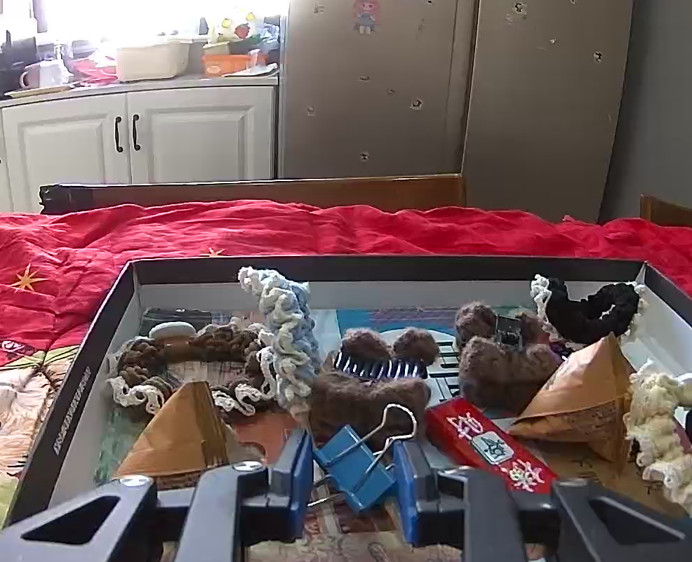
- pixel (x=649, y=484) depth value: 0.18 meters.
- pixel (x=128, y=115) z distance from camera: 1.44 meters.
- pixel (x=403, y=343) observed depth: 0.21 meters.
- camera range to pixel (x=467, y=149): 1.26 meters.
